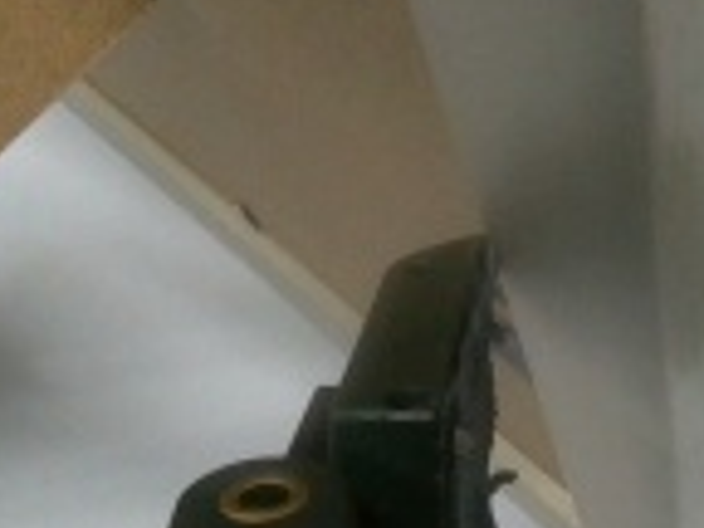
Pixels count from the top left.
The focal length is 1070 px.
Report the depth value at the pale side rail @ column 647, row 139. (in inches)
Answer:
About 2.7 inches
Of the two, the point at column 158, row 227 and the point at column 305, row 466, which is closest to the camera?
Answer:
The point at column 305, row 466
Verify: the point at column 237, row 506 has smaller depth from the camera than the point at column 2, row 364.
Answer:
Yes
Give me the range from the camera to the point at column 334, row 222. (in inches)
Answer:
About 7.7 inches
quick check: the point at column 374, row 393 or the point at column 286, row 403 closer to cam?
Answer:
The point at column 374, row 393
Straight-line distance, the pale side rail @ column 647, row 139 to the point at column 374, row 393 (inches)?
Answer:
About 1.0 inches
Find the distance between the point at column 237, row 506 and the point at column 2, row 364. (in inches)
Answer:
About 7.2 inches
